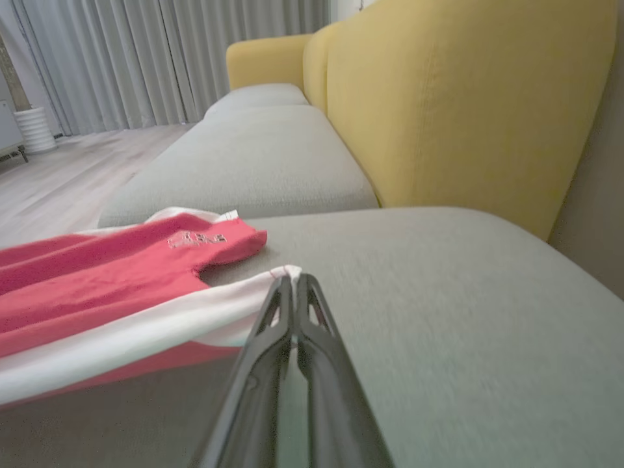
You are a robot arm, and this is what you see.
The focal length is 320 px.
2 m — is pixel (140,75) closer than that to the camera?
no
Find the distance between pixel (54,348) and pixel (138,124).
3.91 m
For this image, determine the depth of pixel (138,124).
3.44 m
how much further is pixel (169,103) than pixel (155,177) from the cam
2.70 m
